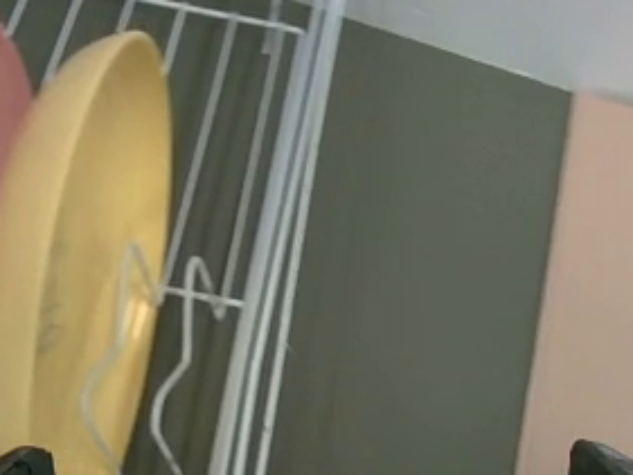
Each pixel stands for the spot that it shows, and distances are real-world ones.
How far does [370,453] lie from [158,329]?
12.4 cm

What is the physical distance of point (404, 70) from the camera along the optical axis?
0.579 metres

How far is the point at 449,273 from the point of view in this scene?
50.9 cm

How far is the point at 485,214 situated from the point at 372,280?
91mm

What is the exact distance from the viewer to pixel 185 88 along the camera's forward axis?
52.1cm

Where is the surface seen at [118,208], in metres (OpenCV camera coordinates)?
(-0.086, -0.012, 0.385)

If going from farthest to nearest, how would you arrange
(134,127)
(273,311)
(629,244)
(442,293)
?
(629,244) → (442,293) → (273,311) → (134,127)

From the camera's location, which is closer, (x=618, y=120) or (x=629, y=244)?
(x=629, y=244)

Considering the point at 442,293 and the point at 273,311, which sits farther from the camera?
the point at 442,293

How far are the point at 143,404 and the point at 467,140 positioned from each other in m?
0.268

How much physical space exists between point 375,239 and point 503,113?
0.140 m

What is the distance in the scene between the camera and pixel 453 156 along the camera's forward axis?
0.555m

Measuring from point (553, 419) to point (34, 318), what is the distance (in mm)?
317

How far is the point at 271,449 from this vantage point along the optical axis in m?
0.429

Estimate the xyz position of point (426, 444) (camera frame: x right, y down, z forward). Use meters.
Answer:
(0.058, 0.108, 0.452)

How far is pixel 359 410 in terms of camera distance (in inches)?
17.79

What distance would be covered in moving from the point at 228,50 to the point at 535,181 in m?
0.204

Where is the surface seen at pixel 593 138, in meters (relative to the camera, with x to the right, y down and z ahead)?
(0.180, -0.063, 0.586)

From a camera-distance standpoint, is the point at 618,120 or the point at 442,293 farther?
the point at 618,120

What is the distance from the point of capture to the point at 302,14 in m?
0.578

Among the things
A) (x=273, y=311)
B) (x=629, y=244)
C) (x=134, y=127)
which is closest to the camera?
(x=134, y=127)

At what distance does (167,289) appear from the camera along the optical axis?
43.5 cm

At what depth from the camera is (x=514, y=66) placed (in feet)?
1.969
